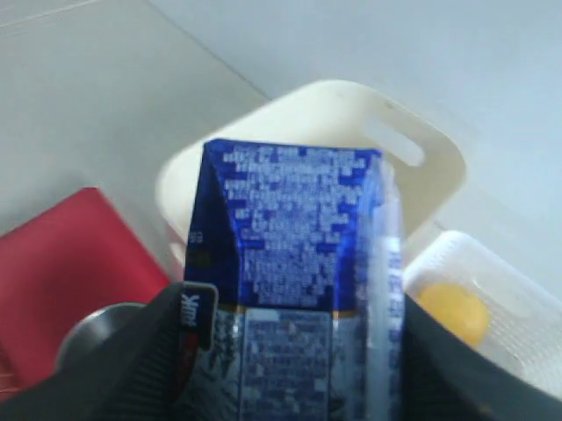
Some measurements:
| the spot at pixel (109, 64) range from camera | 64 cm |
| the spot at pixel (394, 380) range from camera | 8 cm |
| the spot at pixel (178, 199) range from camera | 35 cm |
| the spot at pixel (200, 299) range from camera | 9 cm |
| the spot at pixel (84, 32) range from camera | 68 cm |
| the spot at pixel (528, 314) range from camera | 38 cm |
